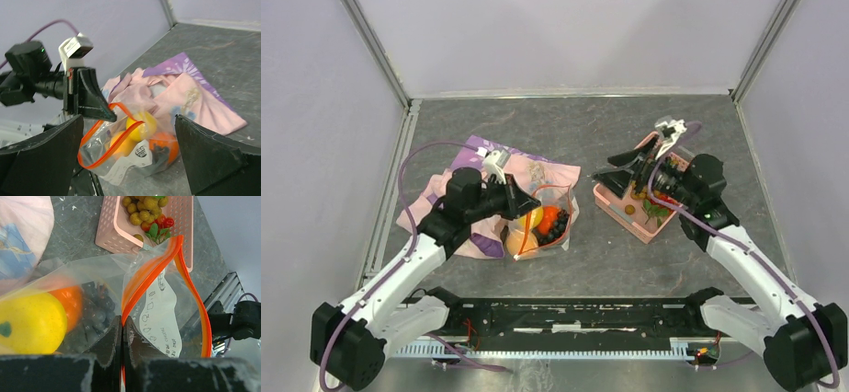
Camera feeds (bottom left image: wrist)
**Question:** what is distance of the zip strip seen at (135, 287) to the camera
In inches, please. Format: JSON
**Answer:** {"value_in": 5.0}

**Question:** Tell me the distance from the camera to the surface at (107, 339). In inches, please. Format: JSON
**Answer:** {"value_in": 3.8}

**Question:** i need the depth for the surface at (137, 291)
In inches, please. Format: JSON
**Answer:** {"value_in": 4.9}

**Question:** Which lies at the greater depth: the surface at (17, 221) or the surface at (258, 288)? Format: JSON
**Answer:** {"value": "surface at (258, 288)"}

